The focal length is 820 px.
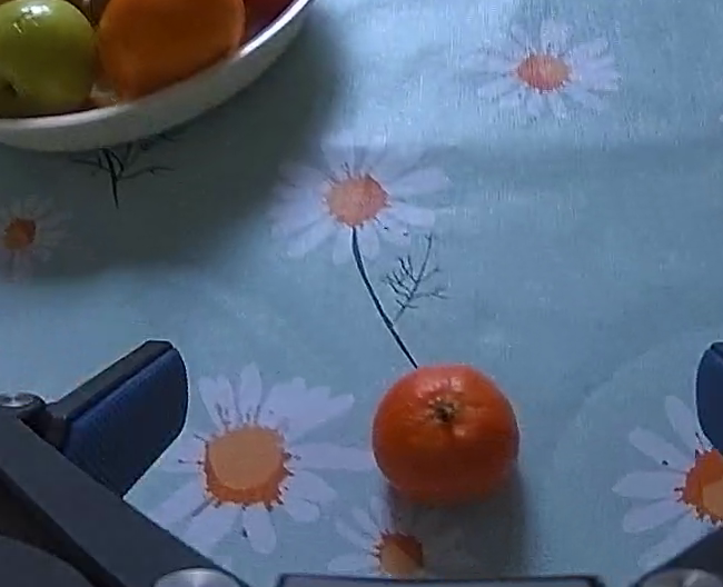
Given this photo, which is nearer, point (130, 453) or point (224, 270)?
point (130, 453)

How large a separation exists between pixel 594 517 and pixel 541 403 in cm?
3.9

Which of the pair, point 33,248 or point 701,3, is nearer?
point 33,248

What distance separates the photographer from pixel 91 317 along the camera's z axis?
0.898ft

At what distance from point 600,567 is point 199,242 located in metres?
0.170

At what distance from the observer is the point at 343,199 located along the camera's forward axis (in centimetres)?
29.3

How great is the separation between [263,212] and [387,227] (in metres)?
0.045

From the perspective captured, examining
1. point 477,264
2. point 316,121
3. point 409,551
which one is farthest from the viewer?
point 316,121

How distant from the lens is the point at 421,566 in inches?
8.45

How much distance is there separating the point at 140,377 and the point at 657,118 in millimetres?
245

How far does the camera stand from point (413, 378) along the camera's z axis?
220 mm

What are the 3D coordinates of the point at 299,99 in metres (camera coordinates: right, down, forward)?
(-0.025, -0.077, 0.325)

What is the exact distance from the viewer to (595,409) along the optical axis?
9.25 inches

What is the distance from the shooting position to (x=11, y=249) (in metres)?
0.295

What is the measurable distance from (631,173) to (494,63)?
7.8cm

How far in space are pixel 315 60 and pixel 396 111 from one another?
0.160ft

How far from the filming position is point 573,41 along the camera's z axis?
329 mm

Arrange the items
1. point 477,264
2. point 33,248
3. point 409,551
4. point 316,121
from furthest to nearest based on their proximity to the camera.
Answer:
point 316,121
point 33,248
point 477,264
point 409,551

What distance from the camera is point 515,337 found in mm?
253

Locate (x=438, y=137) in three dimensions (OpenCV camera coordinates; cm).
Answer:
(2.9, -5.8, 30.5)

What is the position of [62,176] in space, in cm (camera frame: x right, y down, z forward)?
(-12.0, -4.3, 31.5)

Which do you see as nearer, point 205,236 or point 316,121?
point 205,236

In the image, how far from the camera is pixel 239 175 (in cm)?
30.4
